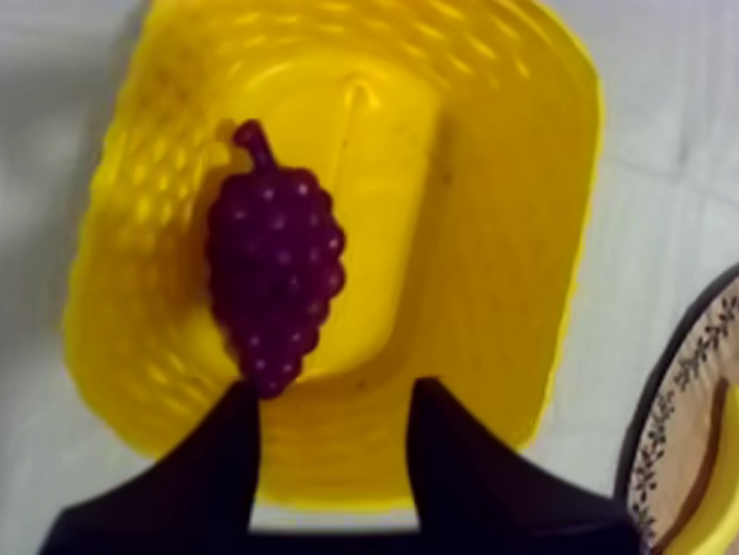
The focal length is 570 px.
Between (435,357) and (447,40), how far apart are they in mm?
168

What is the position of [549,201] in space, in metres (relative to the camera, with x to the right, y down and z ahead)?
(0.081, -0.034, 0.246)

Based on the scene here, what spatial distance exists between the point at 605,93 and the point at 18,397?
1.384ft

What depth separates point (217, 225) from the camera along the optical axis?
27.1cm

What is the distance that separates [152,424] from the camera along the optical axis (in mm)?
209

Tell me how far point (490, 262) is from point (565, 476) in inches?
6.48

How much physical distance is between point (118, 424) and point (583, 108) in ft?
0.756

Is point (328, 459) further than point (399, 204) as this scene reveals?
No

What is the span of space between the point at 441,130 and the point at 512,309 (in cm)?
12.4

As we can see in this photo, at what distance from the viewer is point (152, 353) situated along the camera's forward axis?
235 mm

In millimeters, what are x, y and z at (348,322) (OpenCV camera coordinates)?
(-12, 25, 320)

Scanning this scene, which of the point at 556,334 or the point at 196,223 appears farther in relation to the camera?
the point at 196,223

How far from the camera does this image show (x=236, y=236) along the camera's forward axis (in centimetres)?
26.6

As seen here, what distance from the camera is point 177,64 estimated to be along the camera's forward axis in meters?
0.227

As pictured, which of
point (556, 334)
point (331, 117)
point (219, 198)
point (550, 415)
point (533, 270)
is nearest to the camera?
point (556, 334)

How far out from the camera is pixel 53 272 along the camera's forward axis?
295mm

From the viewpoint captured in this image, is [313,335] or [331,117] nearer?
[313,335]

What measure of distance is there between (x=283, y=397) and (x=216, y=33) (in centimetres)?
19.6

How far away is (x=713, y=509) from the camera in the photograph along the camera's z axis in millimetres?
336

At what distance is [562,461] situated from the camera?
344mm

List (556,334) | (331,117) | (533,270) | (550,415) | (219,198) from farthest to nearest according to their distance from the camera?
(550,415) → (331,117) → (219,198) → (533,270) → (556,334)

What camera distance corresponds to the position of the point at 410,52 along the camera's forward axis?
296mm

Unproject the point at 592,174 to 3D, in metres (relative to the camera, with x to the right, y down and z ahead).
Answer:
(0.092, -0.042, 0.221)
